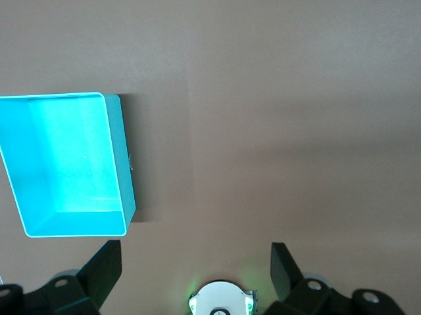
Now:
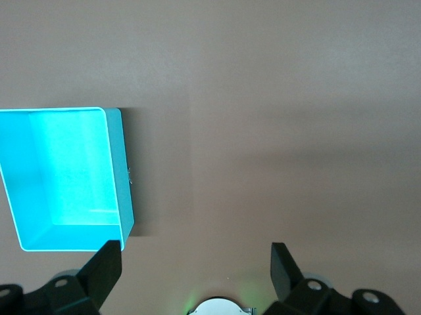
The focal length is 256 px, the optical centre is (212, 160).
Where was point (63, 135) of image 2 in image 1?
[63, 123]
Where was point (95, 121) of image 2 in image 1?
[94, 107]
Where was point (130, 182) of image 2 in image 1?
[131, 168]
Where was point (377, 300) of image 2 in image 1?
on the gripper
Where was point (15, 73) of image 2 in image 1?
[13, 61]
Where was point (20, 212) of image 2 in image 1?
[24, 200]
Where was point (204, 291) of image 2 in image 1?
[207, 274]
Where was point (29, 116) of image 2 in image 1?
[29, 104]
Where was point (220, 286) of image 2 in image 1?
[222, 270]
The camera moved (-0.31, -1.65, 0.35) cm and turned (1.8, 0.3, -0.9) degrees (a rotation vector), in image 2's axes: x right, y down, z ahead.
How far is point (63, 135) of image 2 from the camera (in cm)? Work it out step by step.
In image 1: (63, 123)
Lens distortion: small
Corrected for the turn = (63, 123) rotated by (-1.8, -0.3, 0.9) degrees = (62, 129)
Parallax in y = 129 - 135 = -6 px, too small to triangulate
Estimated depth ≈ 60.9 cm
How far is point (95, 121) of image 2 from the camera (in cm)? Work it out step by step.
In image 1: (94, 107)
Lens distortion: small
Corrected for the turn = (94, 107) rotated by (-1.8, -0.3, 0.9) degrees = (94, 113)
Parallax in y = 113 - 121 = -8 px, too small to triangulate
Estimated depth ≈ 59.6 cm
